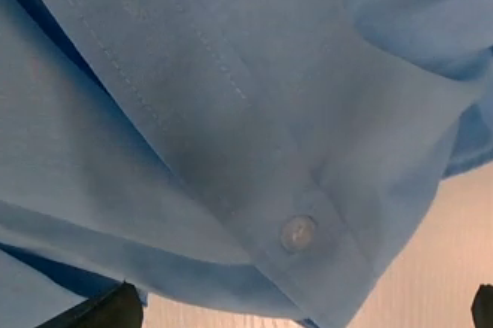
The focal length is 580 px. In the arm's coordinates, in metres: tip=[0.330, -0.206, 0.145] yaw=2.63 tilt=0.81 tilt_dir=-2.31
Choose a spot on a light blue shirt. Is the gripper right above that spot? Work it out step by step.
Light blue shirt: at (202, 85)
Going straight down, the gripper lands at: (285, 282)
Offset right in the image ≈ -0.025 m
Offset up in the image ≈ 0.057 m
Image right, in the arm's axes = (cos(yaw), sin(yaw)) = (cos(2.63), sin(2.63)) = (-0.872, 0.490)
Image up, in the arm's axes = (-sin(yaw), cos(yaw)) = (-0.490, -0.872)
Move = offset right × image right + offset up × image up = -0.025 × (-0.872, 0.490) + 0.057 × (-0.490, -0.872) = (-0.006, -0.062) m
New position = tip + move = (0.330, -0.206) + (-0.006, -0.062) = (0.324, -0.268) m
Distance to move = √((-0.006)² + (-0.062)²) = 0.062 m
Lined up (within 0.02 m)? 0.062 ≥ 0.02, so no
